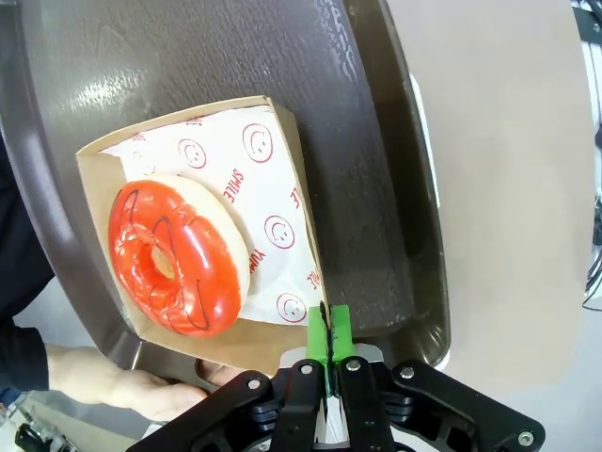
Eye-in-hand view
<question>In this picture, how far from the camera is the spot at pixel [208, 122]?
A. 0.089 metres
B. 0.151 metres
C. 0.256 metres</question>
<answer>B. 0.151 metres</answer>
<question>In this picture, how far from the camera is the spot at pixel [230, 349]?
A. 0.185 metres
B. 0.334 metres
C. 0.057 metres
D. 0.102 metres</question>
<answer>A. 0.185 metres</answer>
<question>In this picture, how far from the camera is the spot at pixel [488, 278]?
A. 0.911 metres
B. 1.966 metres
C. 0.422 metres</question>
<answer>C. 0.422 metres</answer>
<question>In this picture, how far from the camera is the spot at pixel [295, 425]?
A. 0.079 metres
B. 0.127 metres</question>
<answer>A. 0.079 metres</answer>
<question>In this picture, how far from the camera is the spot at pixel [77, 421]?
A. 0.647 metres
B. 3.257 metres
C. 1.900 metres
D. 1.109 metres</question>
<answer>B. 3.257 metres</answer>
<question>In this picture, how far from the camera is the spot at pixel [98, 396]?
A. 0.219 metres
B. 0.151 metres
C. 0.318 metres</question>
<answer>C. 0.318 metres</answer>
